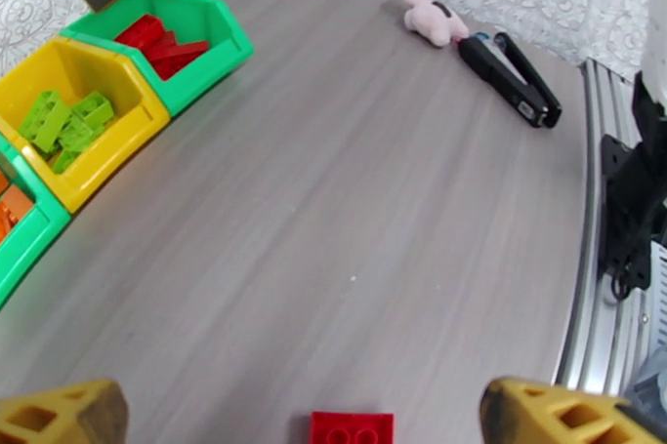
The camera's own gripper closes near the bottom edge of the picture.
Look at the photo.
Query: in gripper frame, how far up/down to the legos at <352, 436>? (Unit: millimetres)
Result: 122 down
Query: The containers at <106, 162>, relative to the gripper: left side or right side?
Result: left
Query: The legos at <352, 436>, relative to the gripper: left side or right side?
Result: right
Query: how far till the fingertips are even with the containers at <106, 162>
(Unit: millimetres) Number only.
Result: 225
